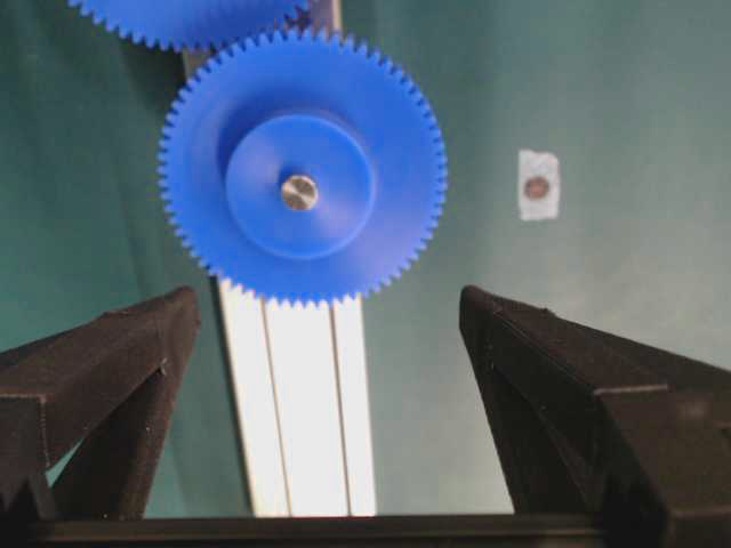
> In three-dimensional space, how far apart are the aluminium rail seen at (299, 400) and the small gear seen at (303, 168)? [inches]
Roughly 6in.
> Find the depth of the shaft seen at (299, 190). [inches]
The depth is 10in.
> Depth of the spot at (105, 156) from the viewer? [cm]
That's 33cm.
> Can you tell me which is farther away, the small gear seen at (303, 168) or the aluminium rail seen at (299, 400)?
Farther: the aluminium rail
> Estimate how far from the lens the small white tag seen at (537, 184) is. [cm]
33cm from the camera.
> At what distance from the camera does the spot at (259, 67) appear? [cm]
Looks like 24cm.
